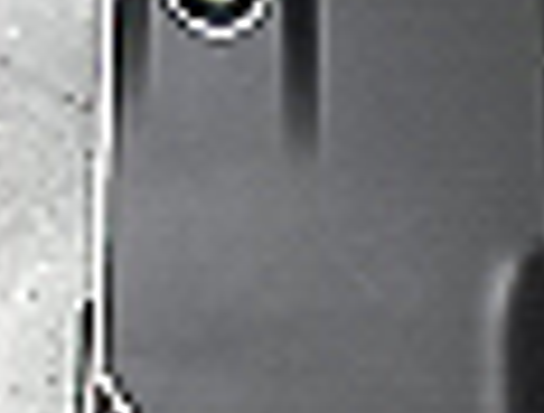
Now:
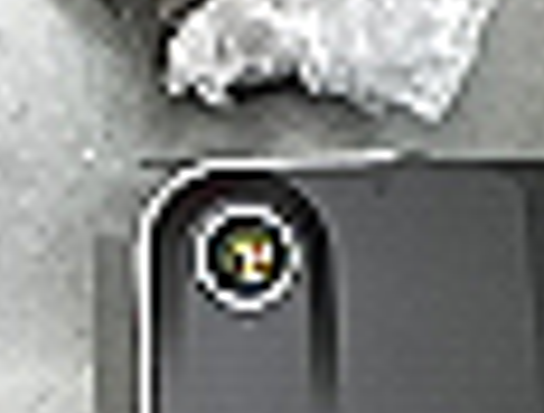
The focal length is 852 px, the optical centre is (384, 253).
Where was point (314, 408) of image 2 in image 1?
[288, 146]
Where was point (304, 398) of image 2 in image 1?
[279, 137]
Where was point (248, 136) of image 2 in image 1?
out of view
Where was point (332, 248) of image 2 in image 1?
out of view
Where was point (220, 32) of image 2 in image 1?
out of view
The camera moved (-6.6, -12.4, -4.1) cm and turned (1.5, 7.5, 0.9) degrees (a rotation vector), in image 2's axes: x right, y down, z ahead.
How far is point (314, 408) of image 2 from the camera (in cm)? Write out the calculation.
In image 1: (288, 146)
Lens distortion: small
With the camera's turn undone = (288, 146) rotated by (-1.5, -7.5, -0.9) degrees = (172, 169)
Parallax in y = 169 - 408 = -239 px
Pixels from centre = 169 - 253 = -84 px
Depth = (focal length * move down - pixels from centre * move ahead) / parallax = (852 * (-12.4) - (-84) * (-4.1)) / (-239) = (-10564.8 - 344.4) / (-239) = -10909.2 / (-239) = 45.6 cm
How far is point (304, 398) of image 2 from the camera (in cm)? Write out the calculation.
In image 1: (279, 137)
Lens distortion: small
With the camera's turn undone = (279, 137) rotated by (-1.5, -7.5, -0.9) degrees = (162, 160)
Parallax in y = 160 - 398 = -238 px
Pixels from centre = 160 - 253 = -93 px
Depth = (focal length * move down - pixels from centre * move ahead) / parallax = (852 * (-12.4) - (-93) * (-4.1)) / (-238) = (-10564.8 - 381.3) / (-238) = -10946.1 / (-238) = 46.0 cm
